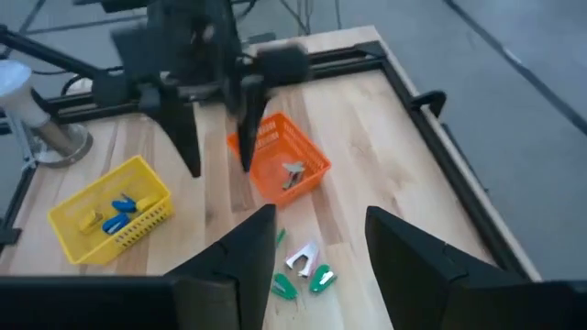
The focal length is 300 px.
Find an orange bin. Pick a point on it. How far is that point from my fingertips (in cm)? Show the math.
Where the fingertips would meet: pixel (322, 216), depth ≈ 10.9 cm
Orange bin: pixel (284, 146), depth ≈ 55.1 cm
Forward = object depth − fingertip depth = 55.1 − 10.9 = 44.2 cm
Right of the fingertips ≈ -2.7 cm
Down from the fingertips ≈ -5.5 cm
Distance = √(forward² + right² + down²) = √(44.2² + (-2.7)² + (-5.5)²) = 44.6 cm
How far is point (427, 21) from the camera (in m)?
2.339
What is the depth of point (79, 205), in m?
0.463
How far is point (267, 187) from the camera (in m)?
0.503
